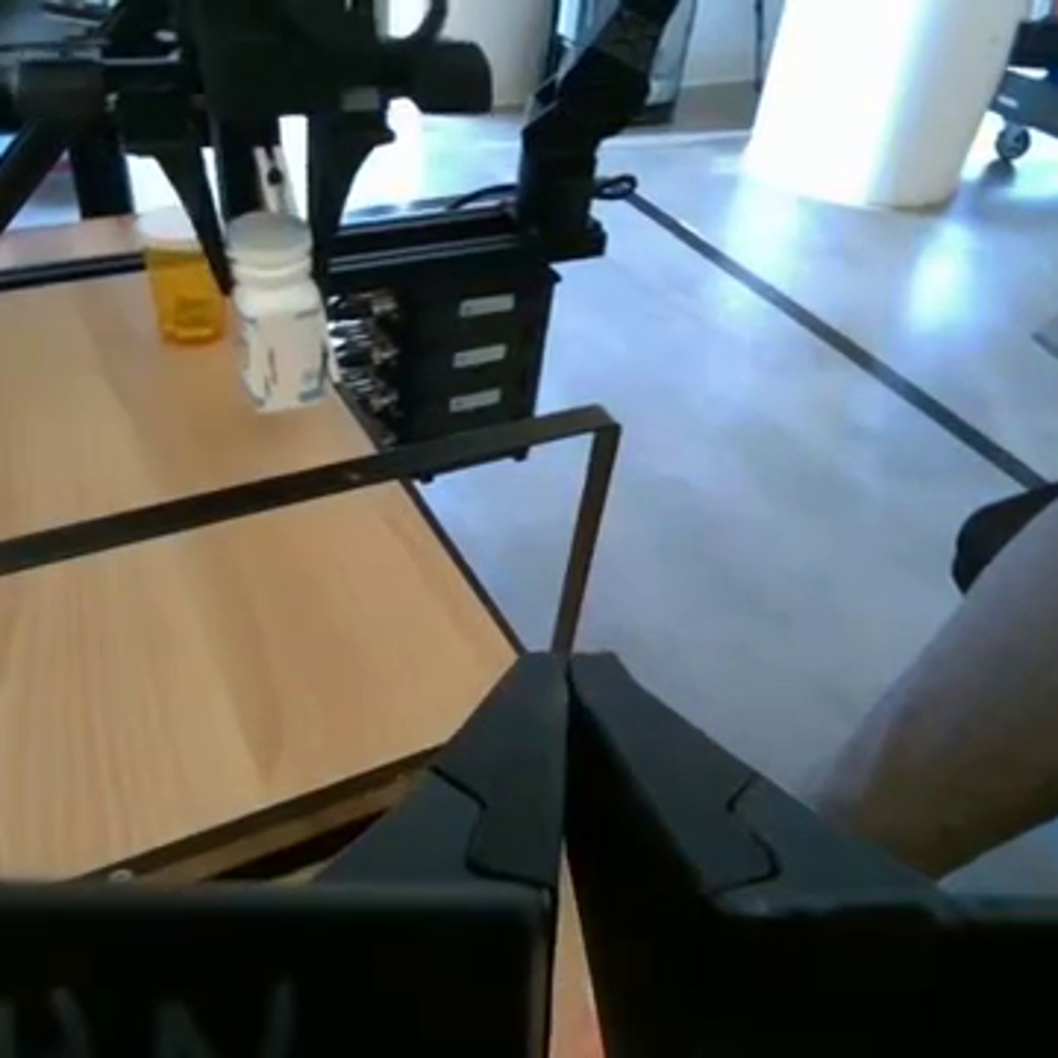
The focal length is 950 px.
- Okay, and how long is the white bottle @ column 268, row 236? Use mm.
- approximately 87mm
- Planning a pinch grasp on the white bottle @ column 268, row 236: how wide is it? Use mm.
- approximately 39mm
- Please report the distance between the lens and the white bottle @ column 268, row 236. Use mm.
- approximately 413mm
